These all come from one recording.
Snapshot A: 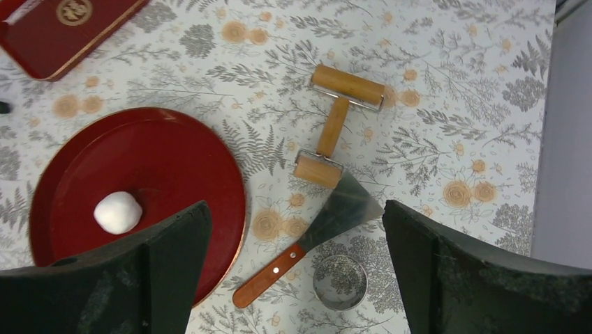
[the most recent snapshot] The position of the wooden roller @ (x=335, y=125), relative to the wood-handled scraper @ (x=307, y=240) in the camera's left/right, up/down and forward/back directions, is 4cm right, 16cm up and 1cm forward.
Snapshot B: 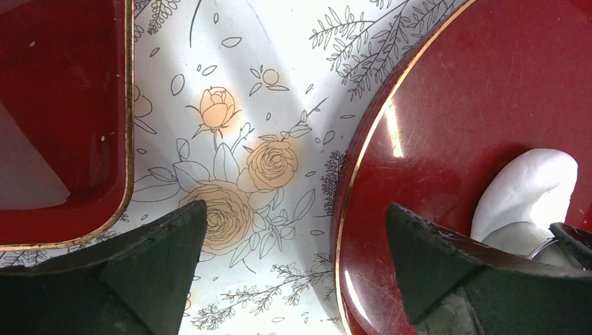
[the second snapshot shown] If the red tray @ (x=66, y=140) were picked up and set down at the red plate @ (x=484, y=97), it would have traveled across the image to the right.
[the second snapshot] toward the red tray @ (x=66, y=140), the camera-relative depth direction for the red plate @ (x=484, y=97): closer
